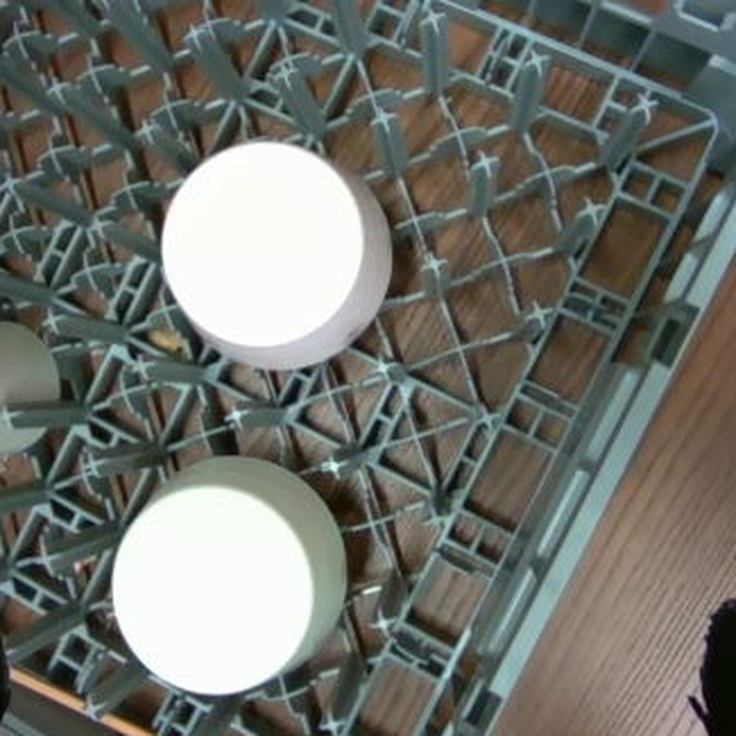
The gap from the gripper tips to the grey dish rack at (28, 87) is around forty-three centimetres.
